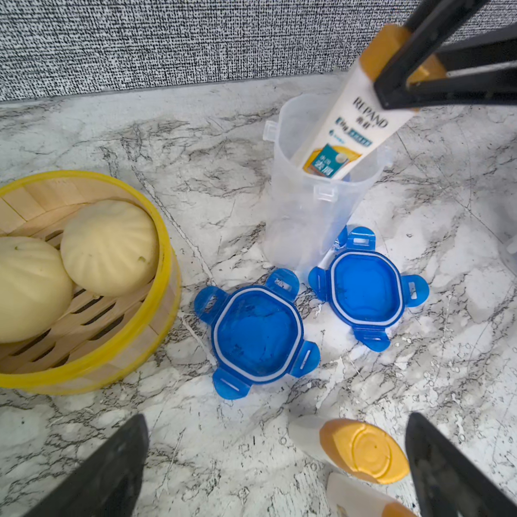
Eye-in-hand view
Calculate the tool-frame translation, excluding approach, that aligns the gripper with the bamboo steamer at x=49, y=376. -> left: 0.139 metres / down: 0.053 metres
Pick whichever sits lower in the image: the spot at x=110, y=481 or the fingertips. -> the spot at x=110, y=481
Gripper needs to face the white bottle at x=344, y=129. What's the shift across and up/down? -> right: 0.043 metres / up: 0.077 metres
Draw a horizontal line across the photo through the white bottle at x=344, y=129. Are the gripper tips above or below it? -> below
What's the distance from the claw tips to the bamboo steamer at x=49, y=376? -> 0.163 metres
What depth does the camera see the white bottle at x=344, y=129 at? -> 0.169 metres
